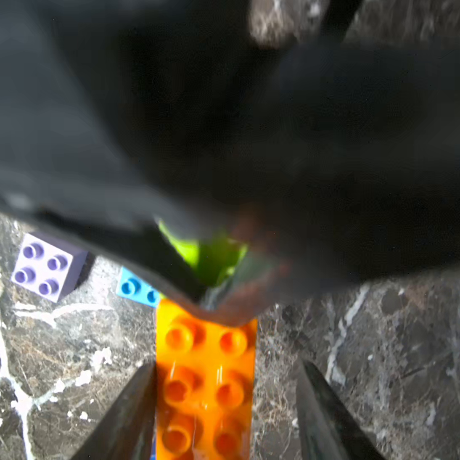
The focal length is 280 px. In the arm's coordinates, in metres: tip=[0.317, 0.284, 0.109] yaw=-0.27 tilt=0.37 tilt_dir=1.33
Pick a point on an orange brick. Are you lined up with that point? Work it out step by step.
Orange brick: pixel (204, 353)
Going straight down, the gripper lands at: (223, 376)
Offset right in the image ~ -0.006 m
Offset up in the image ~ 0.011 m
Image right, in the arm's axes = (cos(yaw), sin(yaw)) = (cos(-0.27), sin(-0.27)) = (0.964, -0.267)
Image up, in the arm's axes = (-sin(yaw), cos(yaw)) = (0.267, 0.964)
Move = offset right * image right + offset up * image up = -0.006 * (0.964, -0.267) + 0.011 * (0.267, 0.964) = (-0.003, 0.012) m
Goal = tip + move = (0.317, 0.284) + (-0.003, 0.012) = (0.314, 0.296) m
Distance to move = sqrt((-0.003)**2 + 0.012**2) = 0.012 m
Lined up (within 0.02 m)? 0.012 < 0.02, so yes
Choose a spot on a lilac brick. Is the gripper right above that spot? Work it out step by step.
Lilac brick: pixel (50, 261)
Going straight down, the gripper lands at: (223, 376)
Offset right in the image ~ -0.106 m
Offset up in the image ~ 0.016 m
Image right, in the arm's axes = (cos(yaw), sin(yaw)) = (cos(-0.27), sin(-0.27)) = (0.964, -0.267)
Image up, in the arm's axes = (-sin(yaw), cos(yaw)) = (0.267, 0.964)
Move = offset right * image right + offset up * image up = -0.106 * (0.964, -0.267) + 0.016 * (0.267, 0.964) = (-0.098, 0.044) m
Goal = tip + move = (0.317, 0.284) + (-0.098, 0.044) = (0.219, 0.328) m
Distance to move = sqrt((-0.098)**2 + 0.044**2) = 0.107 m
Lined up (within 0.02 m)? 0.107 >= 0.02, so no
